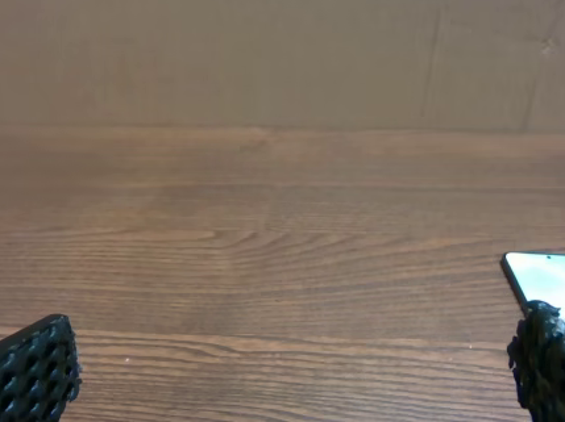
gripper advance to level with the phone (inches) = 8
hand lateral shift for the phone (inches; count left as positive) = -9
